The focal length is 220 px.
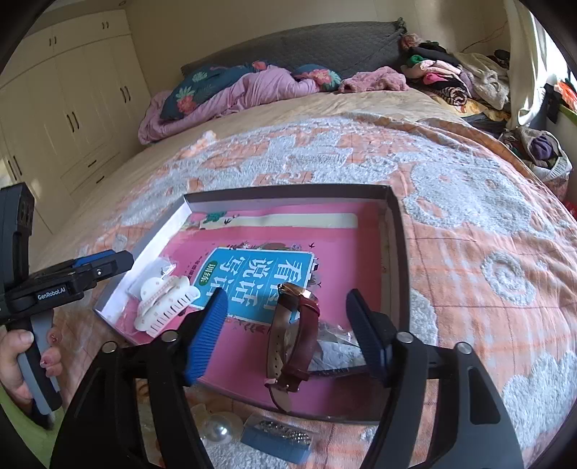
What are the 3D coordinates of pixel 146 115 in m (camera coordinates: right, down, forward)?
(-1.096, -0.946, 1.287)

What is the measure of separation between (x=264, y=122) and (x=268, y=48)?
1.354m

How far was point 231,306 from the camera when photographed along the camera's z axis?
193 millimetres

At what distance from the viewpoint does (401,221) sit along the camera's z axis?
0.587ft

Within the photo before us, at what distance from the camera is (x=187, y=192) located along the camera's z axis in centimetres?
40.8

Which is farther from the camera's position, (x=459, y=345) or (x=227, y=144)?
(x=227, y=144)

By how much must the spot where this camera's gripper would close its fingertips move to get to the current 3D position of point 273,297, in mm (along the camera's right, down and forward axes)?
(-13, 18, 64)

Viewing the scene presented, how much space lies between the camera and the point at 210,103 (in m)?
1.200

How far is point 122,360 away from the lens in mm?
58

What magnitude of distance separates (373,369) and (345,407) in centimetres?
7.6

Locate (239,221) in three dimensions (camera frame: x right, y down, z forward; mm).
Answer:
(-62, -20, 292)

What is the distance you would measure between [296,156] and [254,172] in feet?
0.301

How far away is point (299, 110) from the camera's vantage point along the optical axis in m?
0.817

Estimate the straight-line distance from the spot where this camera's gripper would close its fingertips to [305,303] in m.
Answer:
0.018

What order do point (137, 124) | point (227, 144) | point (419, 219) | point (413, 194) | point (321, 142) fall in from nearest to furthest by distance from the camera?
point (419, 219) < point (413, 194) < point (321, 142) < point (227, 144) < point (137, 124)

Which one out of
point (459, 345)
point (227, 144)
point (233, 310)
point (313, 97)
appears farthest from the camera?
point (313, 97)

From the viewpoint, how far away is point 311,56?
53.69 inches

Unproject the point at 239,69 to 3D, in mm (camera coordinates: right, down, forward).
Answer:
(-335, -1193, 1224)

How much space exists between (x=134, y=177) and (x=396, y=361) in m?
0.983

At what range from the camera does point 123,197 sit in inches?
21.90

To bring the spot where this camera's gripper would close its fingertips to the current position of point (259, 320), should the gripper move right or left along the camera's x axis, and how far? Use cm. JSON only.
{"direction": "left", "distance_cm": 2.4}

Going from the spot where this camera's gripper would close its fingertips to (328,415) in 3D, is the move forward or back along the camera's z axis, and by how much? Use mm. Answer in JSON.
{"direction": "back", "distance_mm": 19}

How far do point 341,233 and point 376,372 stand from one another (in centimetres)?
18.0

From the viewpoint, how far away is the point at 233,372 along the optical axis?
0.483ft

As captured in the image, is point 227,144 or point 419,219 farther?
point 227,144

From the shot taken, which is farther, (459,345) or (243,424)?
(243,424)

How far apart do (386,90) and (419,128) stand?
2.736ft
